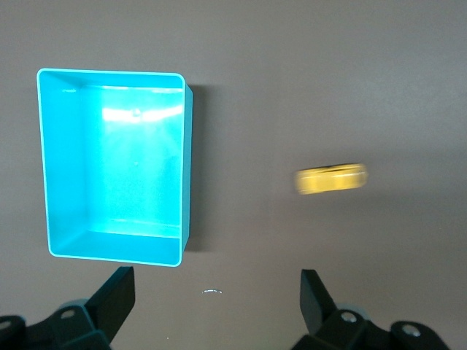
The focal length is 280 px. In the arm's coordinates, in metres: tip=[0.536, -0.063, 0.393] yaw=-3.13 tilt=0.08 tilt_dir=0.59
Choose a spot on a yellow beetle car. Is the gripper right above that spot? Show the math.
Yellow beetle car: pixel (344, 176)
Spot straight below the gripper: (243, 183)
Offset right in the picture ≈ 0.192 m
Offset up in the picture ≈ 0.011 m
Picture right, in the arm's axes = (cos(yaw), sin(yaw)) = (cos(-3.13), sin(-3.13)) = (-1.000, -0.012)
Picture up, in the arm's axes = (-sin(yaw), cos(yaw)) = (0.012, -1.000)
Move = offset right × picture right + offset up × picture up = 0.192 × (-1.000, -0.012) + 0.011 × (0.012, -1.000) = (-0.192, -0.013) m
Goal = tip + move = (0.536, -0.063) + (-0.192, -0.013) = (0.344, -0.076) m
Length of the move = √((-0.192)² + (-0.013)²) = 0.192 m
Lined up (within 0.02 m)? 0.192 ≥ 0.02, so no
